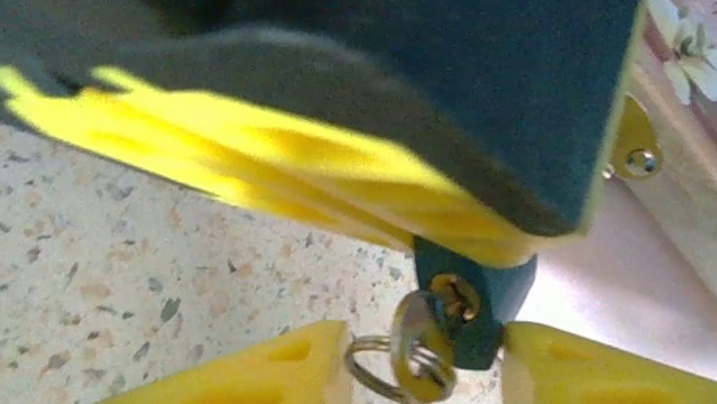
For a straight-on approach to the small silvery metal key seen at 424,347, shift the end effector 0.0 cm to the left and 1.0 cm up.
Compared with the fingertips, the small dark bluish metal padlock seen at 480,295 sits off to the side by 0.8 cm to the right.
In the wrist view, the vertical jog that puts the tool tip in line with the small dark bluish metal padlock seen at 480,295 is 1.3 cm up.
